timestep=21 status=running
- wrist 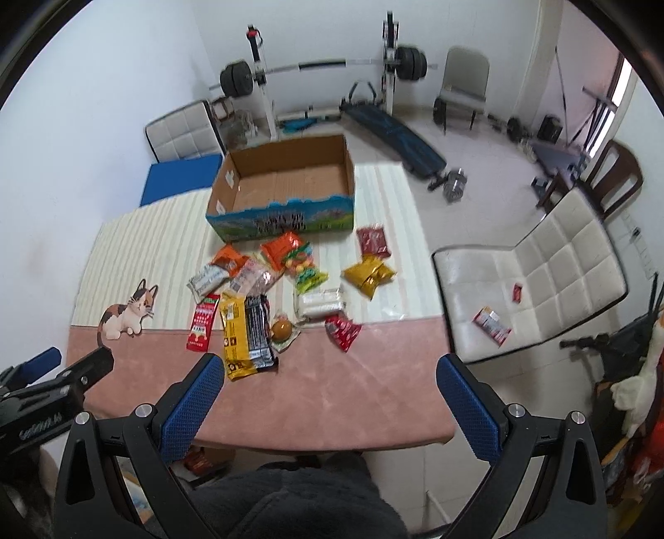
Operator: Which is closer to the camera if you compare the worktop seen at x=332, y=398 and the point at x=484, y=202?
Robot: The worktop seen at x=332, y=398 is closest.
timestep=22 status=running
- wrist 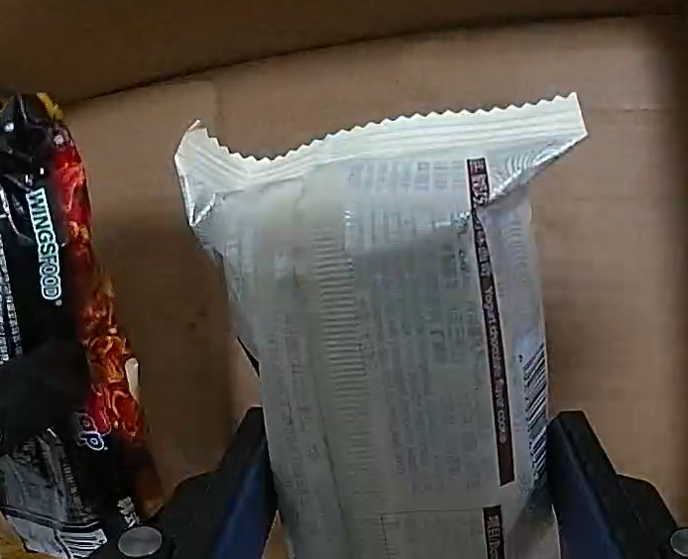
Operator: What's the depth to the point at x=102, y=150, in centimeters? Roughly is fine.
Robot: Roughly 26 centimeters.
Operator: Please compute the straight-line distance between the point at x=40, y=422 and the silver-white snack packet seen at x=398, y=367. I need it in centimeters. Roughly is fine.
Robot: Somewhere around 8 centimeters.
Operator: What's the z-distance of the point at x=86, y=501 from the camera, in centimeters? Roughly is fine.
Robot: Maybe 14 centimeters.
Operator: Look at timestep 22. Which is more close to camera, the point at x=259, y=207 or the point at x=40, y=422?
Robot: The point at x=259, y=207, by the look of it.
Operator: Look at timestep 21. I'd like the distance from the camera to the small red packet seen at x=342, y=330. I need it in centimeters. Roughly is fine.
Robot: It's about 44 centimeters away.
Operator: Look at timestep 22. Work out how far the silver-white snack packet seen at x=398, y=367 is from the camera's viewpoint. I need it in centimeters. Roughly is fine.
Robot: It's 9 centimeters away.
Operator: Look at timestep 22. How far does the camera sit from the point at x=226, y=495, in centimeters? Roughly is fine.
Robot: 9 centimeters or so.
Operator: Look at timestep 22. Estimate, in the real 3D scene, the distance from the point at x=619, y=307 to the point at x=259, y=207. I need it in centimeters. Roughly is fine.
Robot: I'd say 14 centimeters.
